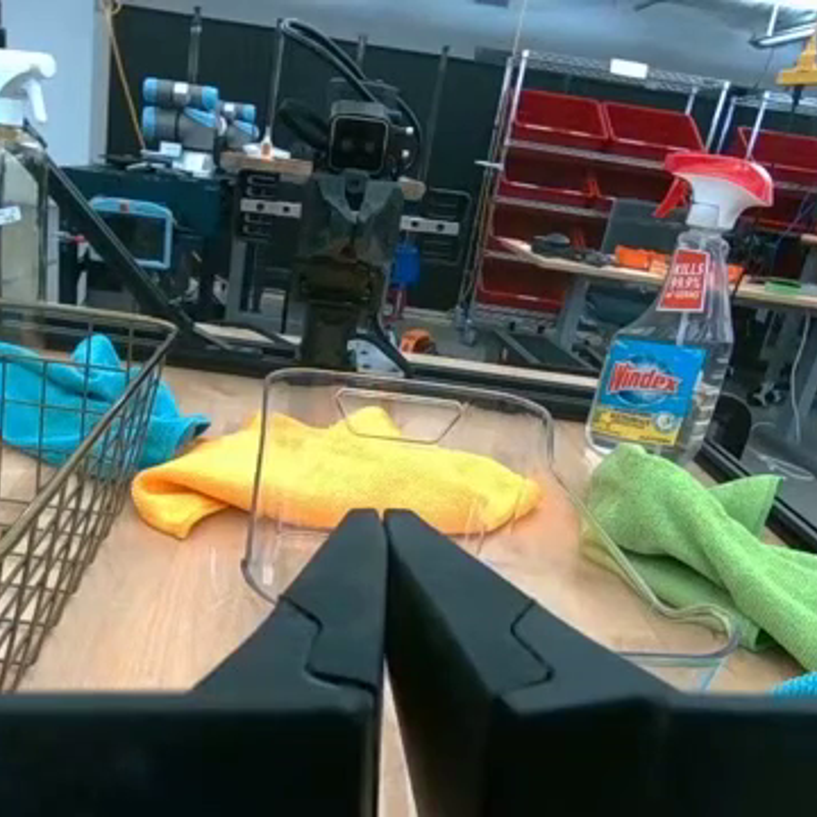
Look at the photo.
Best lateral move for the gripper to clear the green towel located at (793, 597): left.
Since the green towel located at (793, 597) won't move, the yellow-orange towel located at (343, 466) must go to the right in the image to meet it.
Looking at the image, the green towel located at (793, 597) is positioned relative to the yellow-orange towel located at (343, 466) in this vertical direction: down.
